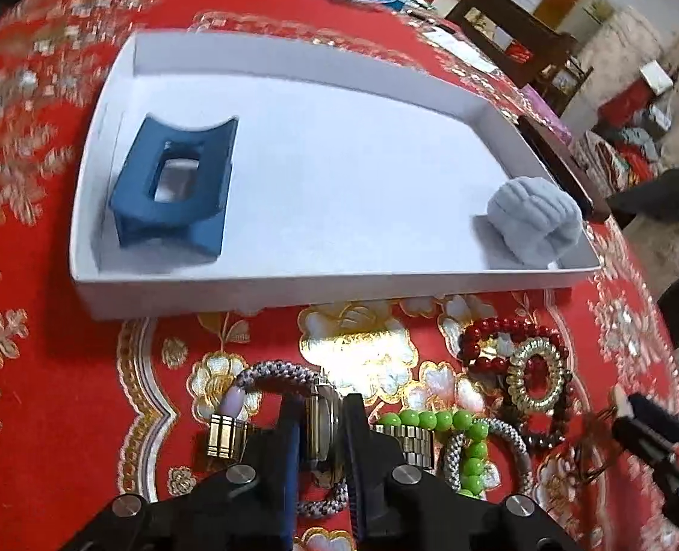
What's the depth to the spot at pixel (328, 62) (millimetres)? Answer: 266 millimetres
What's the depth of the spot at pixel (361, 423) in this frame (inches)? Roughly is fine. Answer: 4 inches
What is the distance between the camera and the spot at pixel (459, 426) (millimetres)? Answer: 148 millimetres
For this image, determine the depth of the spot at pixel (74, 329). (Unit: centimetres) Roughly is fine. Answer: 12 centimetres
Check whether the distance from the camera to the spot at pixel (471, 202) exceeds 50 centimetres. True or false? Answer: False
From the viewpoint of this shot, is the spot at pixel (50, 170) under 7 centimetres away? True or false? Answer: False
